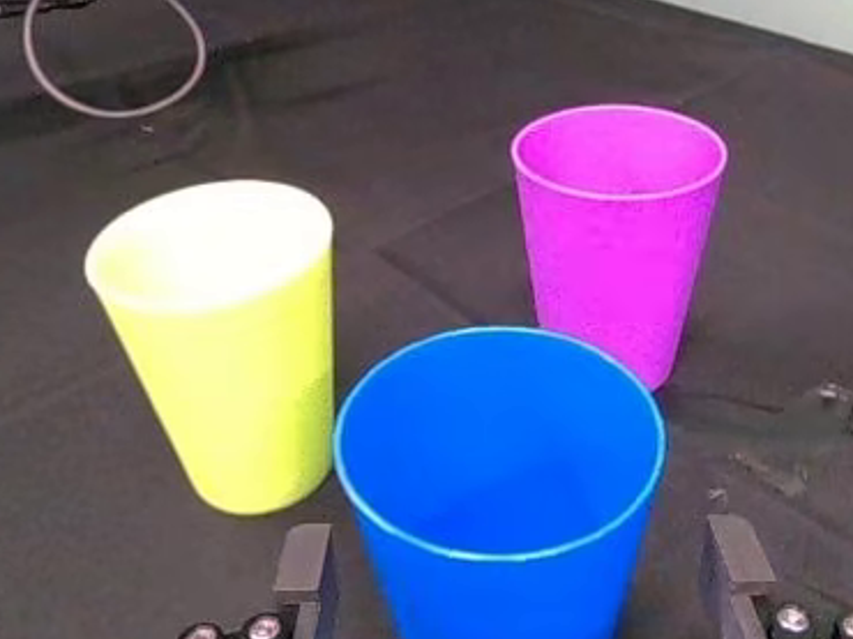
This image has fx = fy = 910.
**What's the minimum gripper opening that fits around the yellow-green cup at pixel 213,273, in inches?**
Roughly 2.1 inches

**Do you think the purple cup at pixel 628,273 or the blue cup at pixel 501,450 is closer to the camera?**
The blue cup

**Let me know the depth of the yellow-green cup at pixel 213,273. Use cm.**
Roughly 26.5 centimetres

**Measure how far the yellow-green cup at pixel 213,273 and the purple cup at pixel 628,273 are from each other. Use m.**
Roughly 0.121 metres

